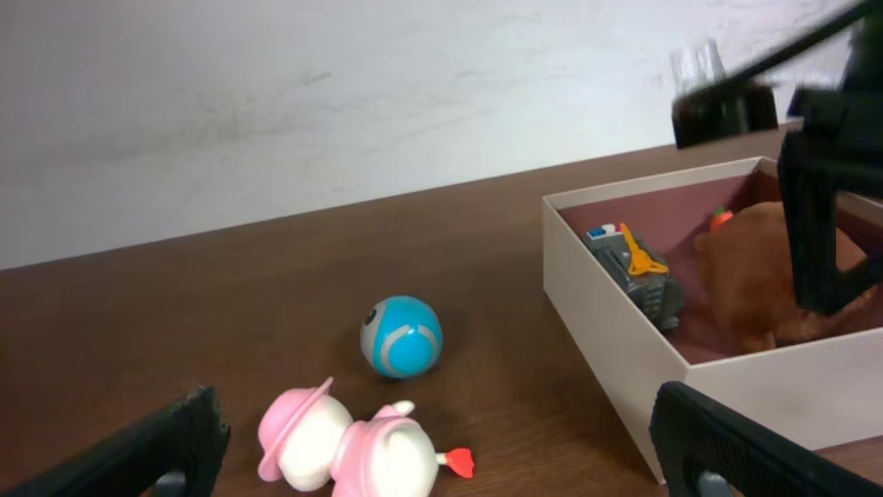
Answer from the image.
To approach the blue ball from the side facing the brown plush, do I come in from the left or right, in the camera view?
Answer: right
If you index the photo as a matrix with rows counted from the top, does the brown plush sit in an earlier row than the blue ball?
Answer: yes
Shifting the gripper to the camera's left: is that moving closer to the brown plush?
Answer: no
